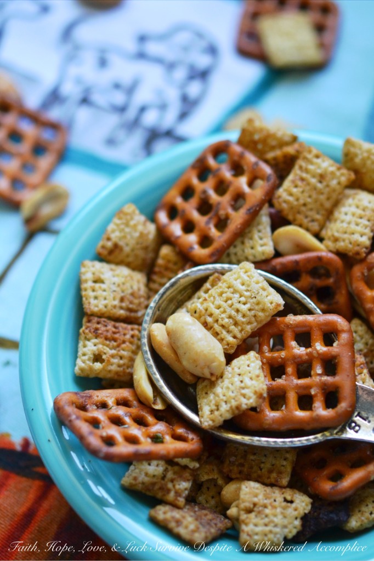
<question>For my depth test, please say which of the point at column 13, row 279 and the roasted peanut located at column 195, row 346 is the farther object.</question>
<answer>the point at column 13, row 279</answer>
<question>Tell me the distance between the camera and the toasted cereal square located at column 237, row 305. Round it. Say it as you would aloud.</question>
<answer>nineteen centimetres</answer>
<question>farther from camera: the point at column 115, row 441 than the point at column 323, row 285?</question>
<answer>no</answer>
